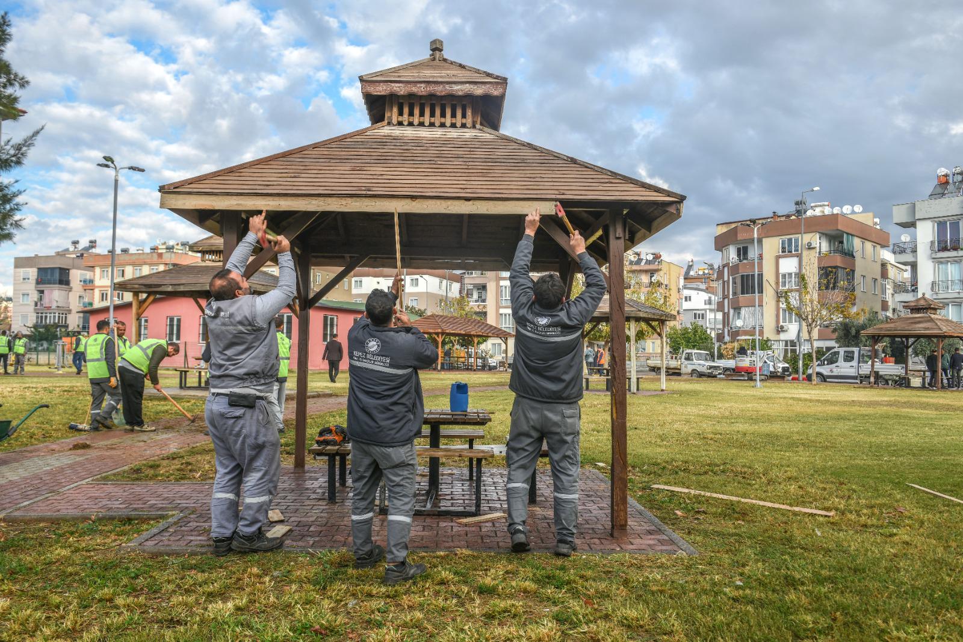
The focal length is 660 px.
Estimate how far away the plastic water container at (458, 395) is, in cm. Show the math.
Endpoints: (459, 381), (459, 412)
True span ≈ 31.5 cm
Apparent span = 412 - 381 = 31 px
Depth = focal length × true span / apparent span = 660 × 31.5 / 31 = 670.6 cm
